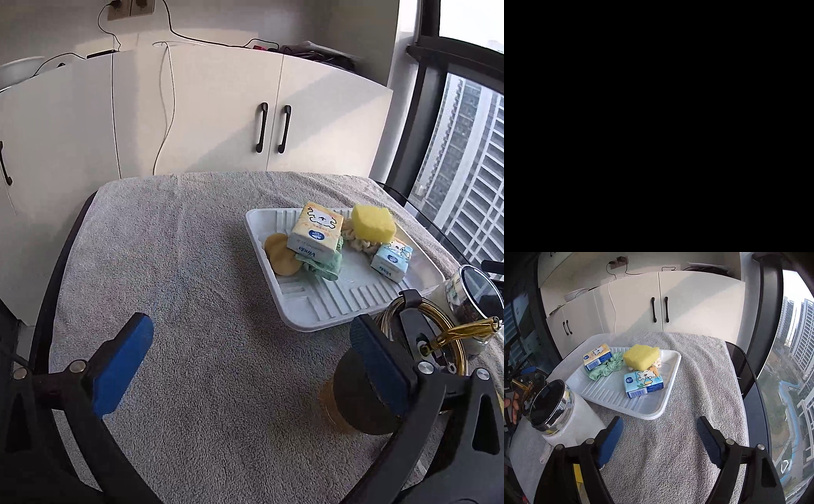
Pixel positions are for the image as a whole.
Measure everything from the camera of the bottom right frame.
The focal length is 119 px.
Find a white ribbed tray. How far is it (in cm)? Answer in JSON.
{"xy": [647, 407], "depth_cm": 21.9}
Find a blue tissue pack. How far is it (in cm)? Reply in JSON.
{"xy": [643, 381], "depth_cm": 22.8}
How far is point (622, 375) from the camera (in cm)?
28.9
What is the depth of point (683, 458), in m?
0.152
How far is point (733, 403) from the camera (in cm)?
20.6
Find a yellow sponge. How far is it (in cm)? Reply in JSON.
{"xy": [642, 356], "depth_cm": 24.2}
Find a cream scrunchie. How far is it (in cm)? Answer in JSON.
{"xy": [657, 364], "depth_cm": 26.9}
